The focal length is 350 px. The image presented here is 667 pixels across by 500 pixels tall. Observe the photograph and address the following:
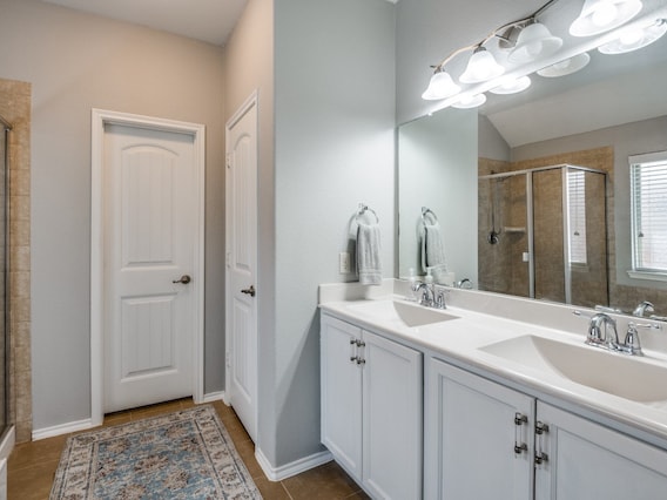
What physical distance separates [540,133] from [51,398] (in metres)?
3.04

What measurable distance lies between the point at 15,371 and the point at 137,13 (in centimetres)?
235

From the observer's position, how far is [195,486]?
168 cm

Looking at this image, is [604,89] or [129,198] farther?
[129,198]

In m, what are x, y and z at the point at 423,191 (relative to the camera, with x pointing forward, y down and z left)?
(2.06, -0.34, -0.52)

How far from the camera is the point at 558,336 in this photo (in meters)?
1.31

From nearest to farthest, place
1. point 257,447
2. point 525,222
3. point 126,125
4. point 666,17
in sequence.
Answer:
point 666,17 → point 525,222 → point 257,447 → point 126,125

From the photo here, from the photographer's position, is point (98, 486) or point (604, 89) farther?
point (98, 486)

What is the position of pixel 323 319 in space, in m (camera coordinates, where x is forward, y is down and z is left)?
(1.84, 0.37, 0.06)

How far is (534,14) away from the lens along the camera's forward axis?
1.47 metres

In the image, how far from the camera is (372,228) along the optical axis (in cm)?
196

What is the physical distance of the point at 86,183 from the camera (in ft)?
7.16

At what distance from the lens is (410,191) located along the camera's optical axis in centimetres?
211

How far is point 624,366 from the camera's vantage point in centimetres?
108

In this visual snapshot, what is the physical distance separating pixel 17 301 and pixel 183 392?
1229 millimetres

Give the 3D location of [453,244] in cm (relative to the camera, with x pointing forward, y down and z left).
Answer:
(190, -3, -64)

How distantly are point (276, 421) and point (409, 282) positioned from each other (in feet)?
3.45

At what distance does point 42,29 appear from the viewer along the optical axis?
6.76 feet

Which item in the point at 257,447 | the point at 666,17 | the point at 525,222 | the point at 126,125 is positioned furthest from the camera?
the point at 126,125

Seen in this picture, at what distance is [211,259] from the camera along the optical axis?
2.61 meters

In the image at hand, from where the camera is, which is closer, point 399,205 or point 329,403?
point 329,403

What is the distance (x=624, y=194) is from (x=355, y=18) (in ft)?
5.28

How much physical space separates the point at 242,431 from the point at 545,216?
2.07 m
